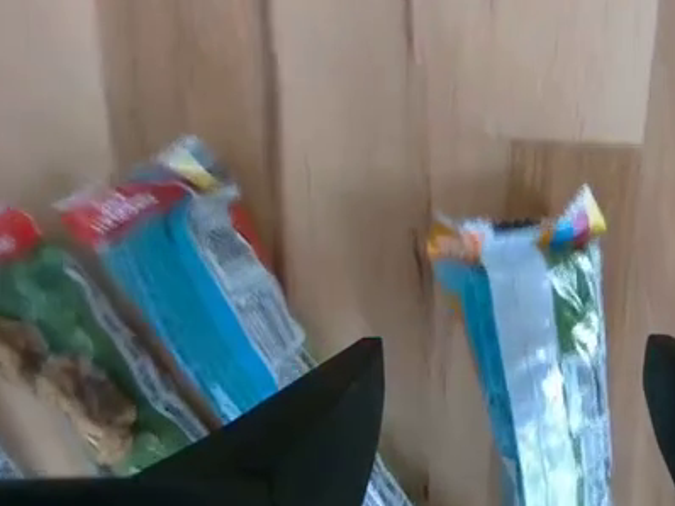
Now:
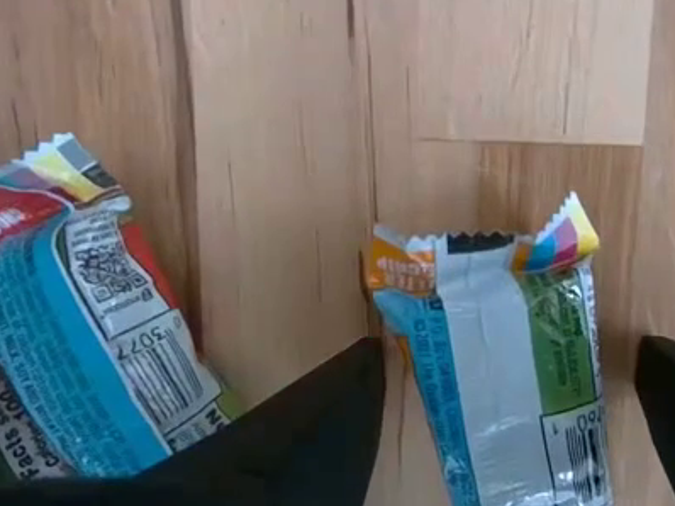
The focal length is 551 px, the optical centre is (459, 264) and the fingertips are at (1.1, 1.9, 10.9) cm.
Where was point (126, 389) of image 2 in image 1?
[244, 334]
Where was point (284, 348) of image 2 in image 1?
[351, 304]
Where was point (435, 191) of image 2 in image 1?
[475, 179]
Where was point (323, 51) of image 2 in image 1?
[385, 66]
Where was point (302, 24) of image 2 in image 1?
[369, 46]
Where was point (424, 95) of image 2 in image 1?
[468, 105]
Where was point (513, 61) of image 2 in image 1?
[540, 81]
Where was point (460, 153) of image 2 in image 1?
[496, 151]
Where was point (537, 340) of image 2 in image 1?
[557, 300]
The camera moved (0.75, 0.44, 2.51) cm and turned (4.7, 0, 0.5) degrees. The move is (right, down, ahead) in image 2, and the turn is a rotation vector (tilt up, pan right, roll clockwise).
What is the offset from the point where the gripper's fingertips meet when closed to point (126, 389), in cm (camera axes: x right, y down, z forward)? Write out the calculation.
In image 1: (244, 334)
Lens distortion: small
Corrected for the turn = (244, 334) rotated by (-4.7, 0, -0.5) degrees = (242, 382)
Shift in x = 242 - 126 = 116 px
Pixels from centre = 242 - 459 = -217 px
Depth = (focal length * move right - pixels from centre * move ahead) / shift = (551 * 0.75 - (-217) * 2.51) / 116 = (413.25 - (-544.67)) / 116 = 957.92 / 116 = 8.3 cm
Right of the camera = (x - centre x) * depth / focal length = (126 - 459) * 8.3 / 551 = -5.0 cm
Down from the camera = (y - centre y) * depth / focal length = (389 - 264) * 8.3 / 551 = 1.9 cm
Offset = (right, down, depth) - fingertips = (-5.0, 1.9, 8.3) - (1.1, 1.9, 10.9) = (-6.1, 0.0, -2.6) cm
Between the fingers? no
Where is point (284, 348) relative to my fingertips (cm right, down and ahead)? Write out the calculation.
In image 1: (351, 304)
Lens distortion: small
Corrected for the turn = (351, 304) rotated by (-4.7, 0, -0.5) degrees = (351, 351)
Shift in x = 351 - 284 = 67 px
Pixels from centre = 351 - 459 = -108 px
Depth = (focal length * move right - pixels from centre * move ahead) / shift = (551 * 0.75 - (-108) * 2.51) / 67 = (413.25 - (-271.08)) / 67 = 684.33 / 67 = 10.2 cm
Right of the camera = (x - centre x) * depth / focal length = (284 - 459) * 10.2 / 551 = -3.2 cm
Down from the camera = (y - centre y) * depth / focal length = (348 - 264) * 10.2 / 551 = 1.6 cm
Offset = (right, down, depth) - fingertips = (-3.2, 1.6, 10.2) - (1.1, 1.9, 10.9) = (-4.3, -0.3, -0.7) cm
Between the fingers? maybe
